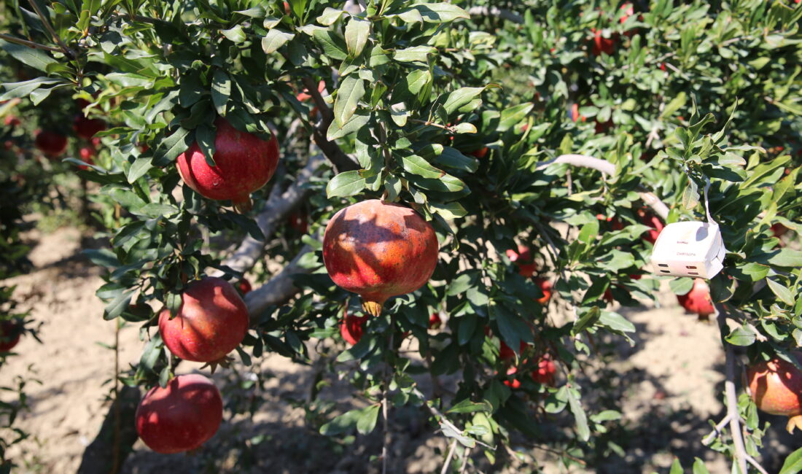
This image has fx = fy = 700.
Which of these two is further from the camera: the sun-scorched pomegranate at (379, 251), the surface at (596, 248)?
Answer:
The surface at (596, 248)
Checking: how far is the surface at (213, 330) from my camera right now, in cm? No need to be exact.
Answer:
Approximately 70 cm
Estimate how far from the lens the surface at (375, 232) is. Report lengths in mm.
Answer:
Approximately 574 mm
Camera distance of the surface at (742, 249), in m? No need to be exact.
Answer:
Approximately 0.67 m
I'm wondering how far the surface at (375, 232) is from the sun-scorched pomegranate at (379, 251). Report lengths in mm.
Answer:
Approximately 16 mm
